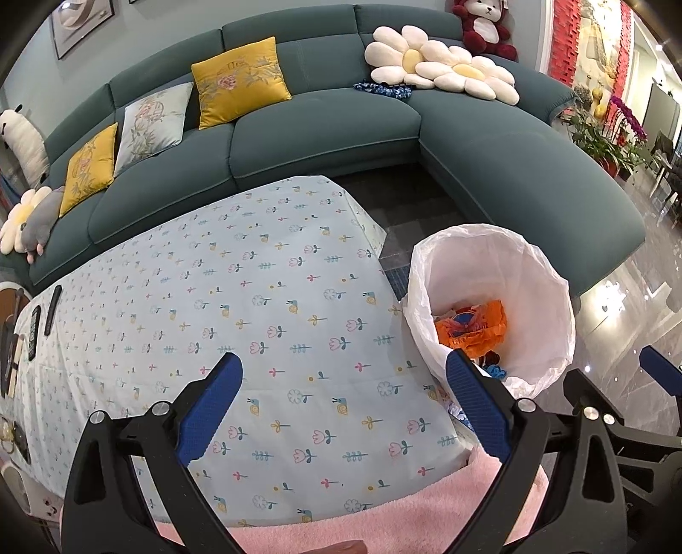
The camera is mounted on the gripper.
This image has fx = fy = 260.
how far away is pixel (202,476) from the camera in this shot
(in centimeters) 20.2 centimeters
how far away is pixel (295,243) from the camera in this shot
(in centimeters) 39.0 centimeters
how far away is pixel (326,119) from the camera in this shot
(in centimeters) 78.9 centimeters
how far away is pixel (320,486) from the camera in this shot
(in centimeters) 20.1 centimeters
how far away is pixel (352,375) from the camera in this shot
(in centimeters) 27.0 centimeters
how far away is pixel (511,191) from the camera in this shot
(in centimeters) 52.2 centimeters
